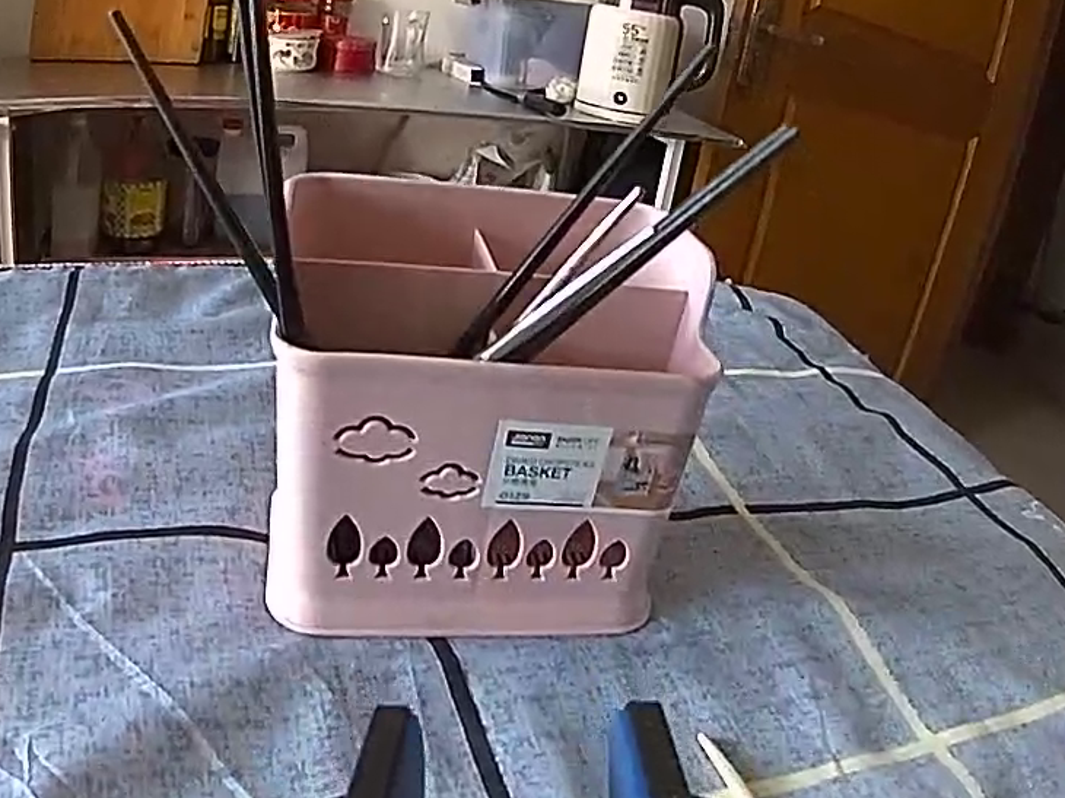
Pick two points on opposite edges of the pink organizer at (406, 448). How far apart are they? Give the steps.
True size ≈ 13.8 cm
Opposite edges: (278, 402), (701, 417)
Size in the image = √((701 − 278)² + (417 − 402)²) = 423 px
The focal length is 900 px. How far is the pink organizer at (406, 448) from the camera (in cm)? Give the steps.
Distance = focal length × true size / size in the image = 900 × 13.8 / 423 = 29.4 cm
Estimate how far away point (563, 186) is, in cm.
166.5
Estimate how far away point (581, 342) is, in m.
0.32
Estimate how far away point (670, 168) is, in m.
1.34
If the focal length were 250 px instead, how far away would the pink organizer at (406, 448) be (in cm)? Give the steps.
Distance = focal length × true size / size in the image = 250 × 13.8 / 423 = 8.2 cm
